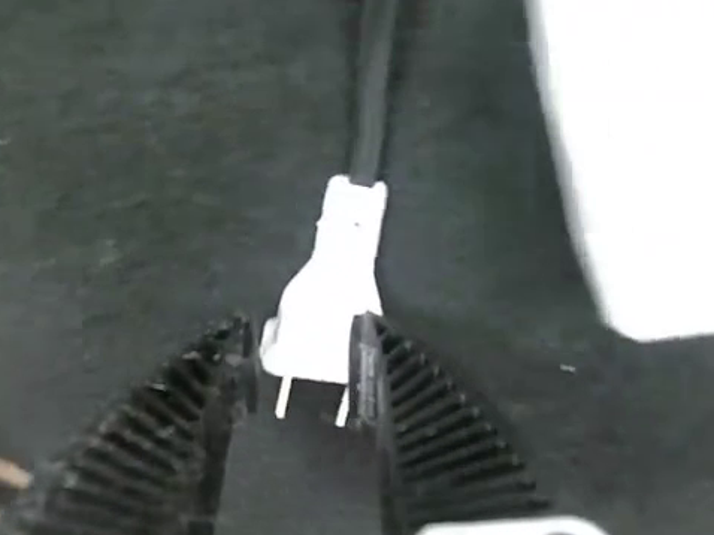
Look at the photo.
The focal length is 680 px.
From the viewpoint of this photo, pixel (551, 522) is 8.3 centimetres away.
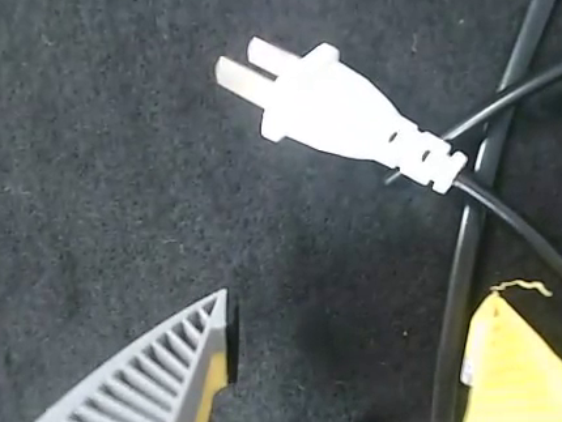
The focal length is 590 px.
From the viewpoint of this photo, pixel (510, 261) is 12.5 centimetres away.
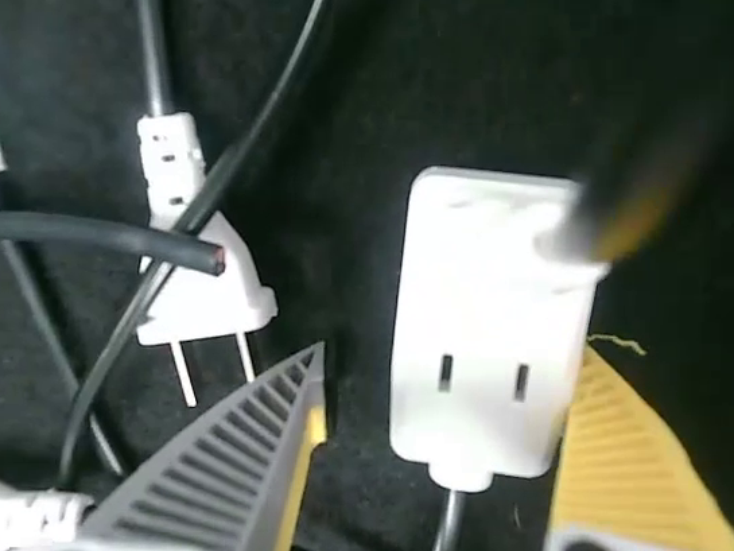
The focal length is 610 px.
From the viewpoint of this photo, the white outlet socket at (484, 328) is 10.1 centimetres away.
